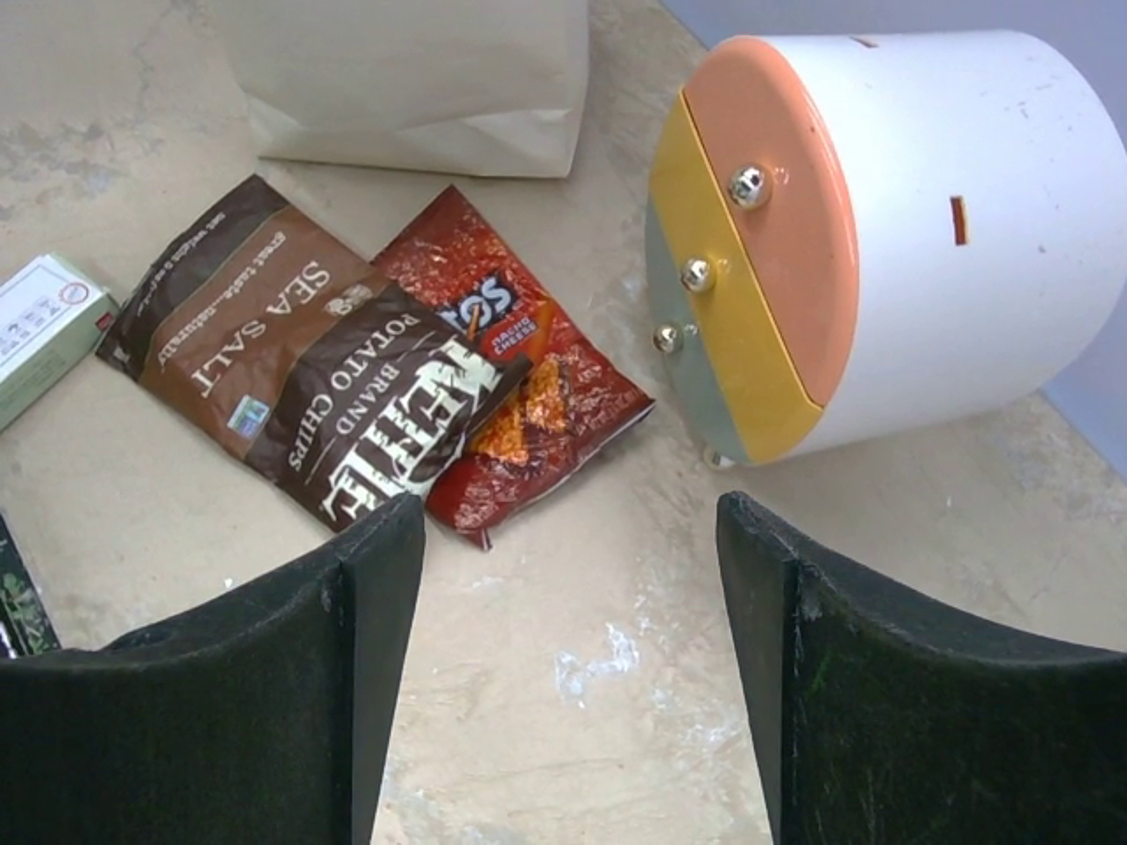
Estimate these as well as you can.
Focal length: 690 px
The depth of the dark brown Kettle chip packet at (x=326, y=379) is 44.8 cm.
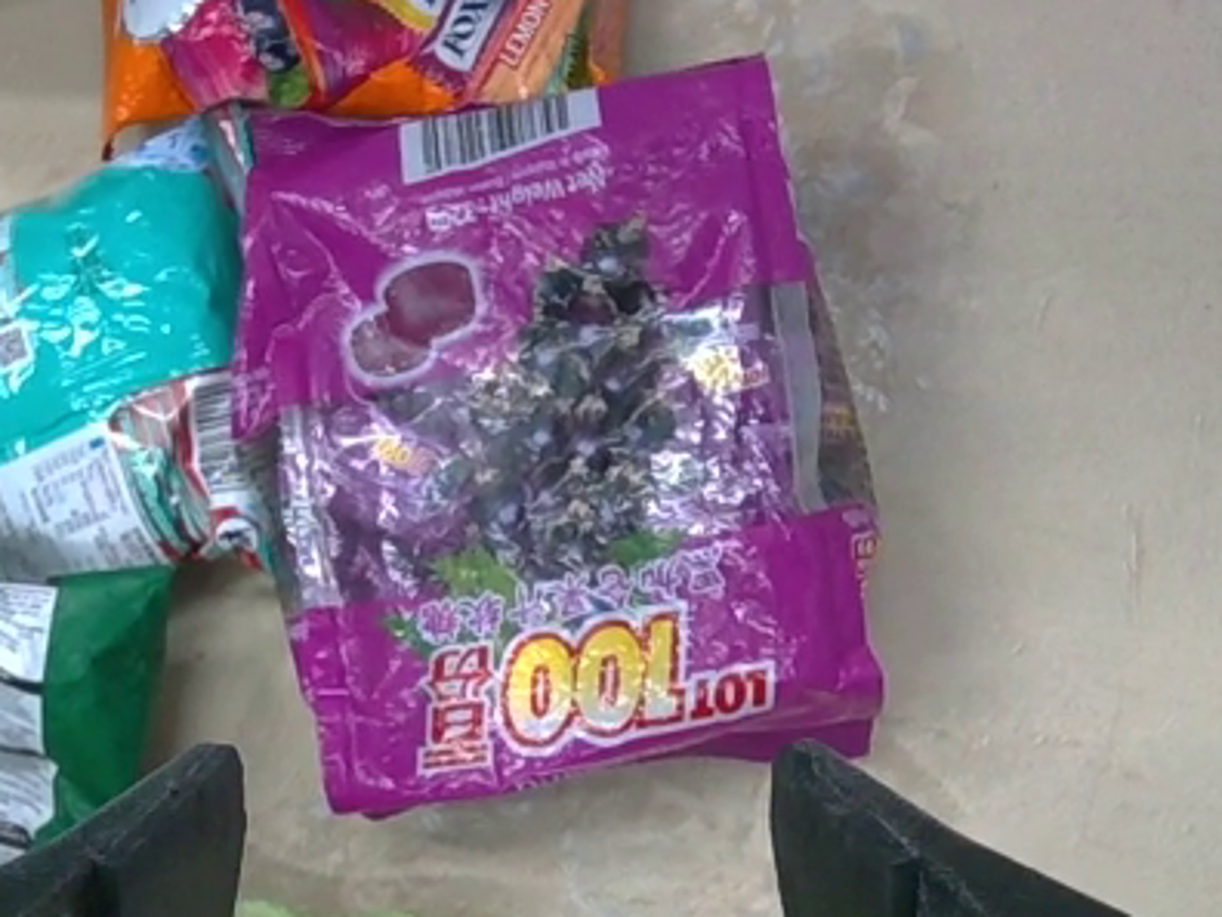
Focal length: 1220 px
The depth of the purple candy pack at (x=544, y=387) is 27.4 cm.
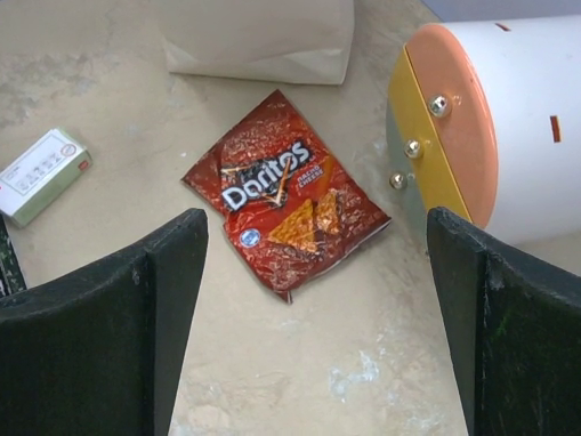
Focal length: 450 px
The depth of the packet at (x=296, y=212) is 54.8 cm.
